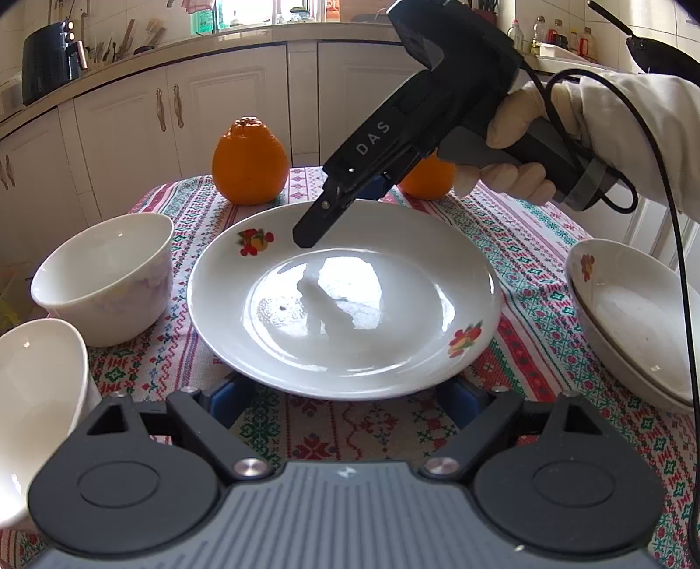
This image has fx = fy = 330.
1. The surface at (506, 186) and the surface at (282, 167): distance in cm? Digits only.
22.3
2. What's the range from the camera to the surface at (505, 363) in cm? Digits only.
17.1
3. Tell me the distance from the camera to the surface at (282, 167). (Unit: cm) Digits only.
31.5
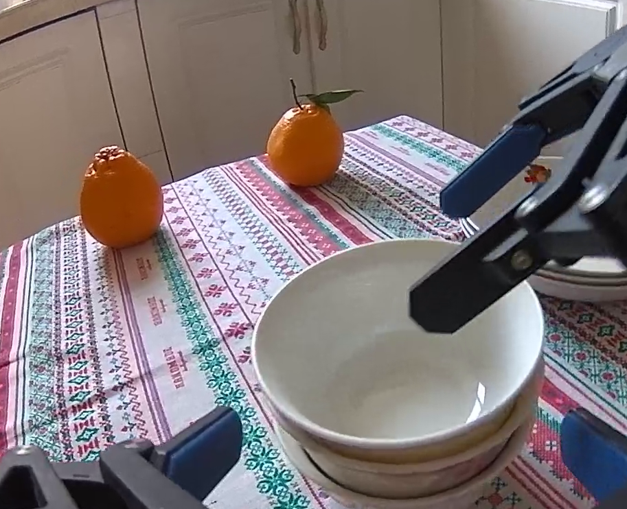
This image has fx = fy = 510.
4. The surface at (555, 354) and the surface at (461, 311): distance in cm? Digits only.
17.5
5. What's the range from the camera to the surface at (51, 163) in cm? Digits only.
102.5
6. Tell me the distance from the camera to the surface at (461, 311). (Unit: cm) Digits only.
14.1
